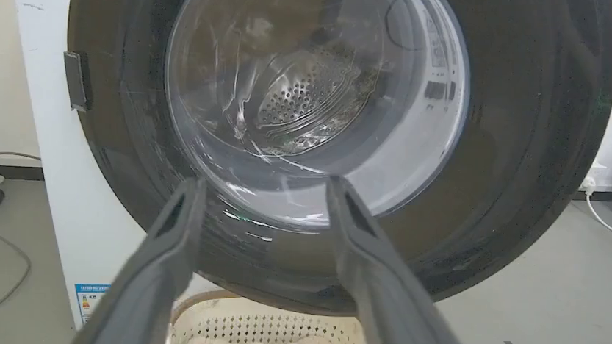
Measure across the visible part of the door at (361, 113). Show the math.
Physical size: about 48.9 cm
Edges: (77, 113), (610, 113)
Size in the image = 610 - 77 = 533 px
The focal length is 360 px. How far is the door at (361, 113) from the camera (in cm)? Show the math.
Depth = focal length * physical size / size in the image = 360 * 48.9 / 533 = 33.0 cm
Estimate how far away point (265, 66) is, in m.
0.46
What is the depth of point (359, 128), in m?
0.50
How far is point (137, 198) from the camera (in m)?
0.45
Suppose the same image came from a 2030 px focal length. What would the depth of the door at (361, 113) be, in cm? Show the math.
Depth = focal length * physical size / size in the image = 2030 * 48.9 / 533 = 186.2 cm
